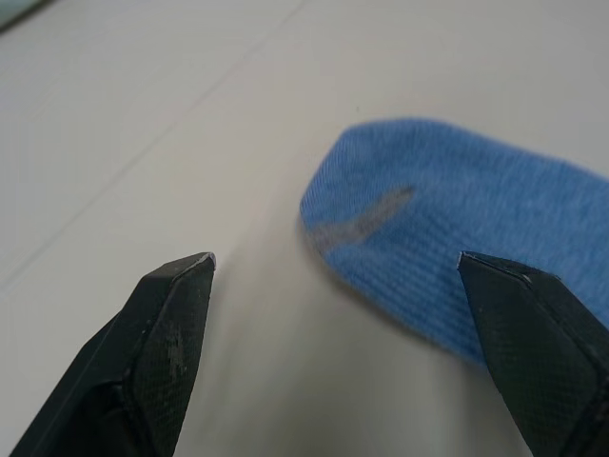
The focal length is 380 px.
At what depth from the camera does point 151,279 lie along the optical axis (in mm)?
76

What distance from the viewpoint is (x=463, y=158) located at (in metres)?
0.127

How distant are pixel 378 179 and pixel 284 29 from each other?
12.9 centimetres

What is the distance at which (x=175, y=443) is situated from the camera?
70mm

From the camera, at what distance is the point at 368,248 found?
0.367 ft

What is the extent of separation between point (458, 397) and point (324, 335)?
1.46 inches

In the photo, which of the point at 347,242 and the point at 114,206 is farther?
the point at 114,206

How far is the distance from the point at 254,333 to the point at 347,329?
2.7cm

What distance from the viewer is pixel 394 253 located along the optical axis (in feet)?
0.363

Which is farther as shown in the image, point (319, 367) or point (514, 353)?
point (319, 367)

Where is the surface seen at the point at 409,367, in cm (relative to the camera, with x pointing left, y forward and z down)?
(-2.8, 9.7, 3.7)

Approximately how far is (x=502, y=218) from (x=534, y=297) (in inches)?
2.08

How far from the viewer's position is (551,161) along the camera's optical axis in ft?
0.402

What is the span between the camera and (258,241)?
129 millimetres

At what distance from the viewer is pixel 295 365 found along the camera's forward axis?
104mm

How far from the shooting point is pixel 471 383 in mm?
93

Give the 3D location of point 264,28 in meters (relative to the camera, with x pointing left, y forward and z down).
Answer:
(0.021, 0.208, -0.110)

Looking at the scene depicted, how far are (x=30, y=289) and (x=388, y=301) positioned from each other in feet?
0.410

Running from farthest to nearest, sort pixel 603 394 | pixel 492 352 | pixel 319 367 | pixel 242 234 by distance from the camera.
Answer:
pixel 242 234
pixel 319 367
pixel 492 352
pixel 603 394

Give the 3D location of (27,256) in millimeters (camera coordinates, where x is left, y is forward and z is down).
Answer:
(105, 144, 12)

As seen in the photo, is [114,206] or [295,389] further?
[114,206]

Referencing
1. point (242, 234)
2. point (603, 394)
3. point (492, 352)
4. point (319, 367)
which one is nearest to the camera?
point (603, 394)

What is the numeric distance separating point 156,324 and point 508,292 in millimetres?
69
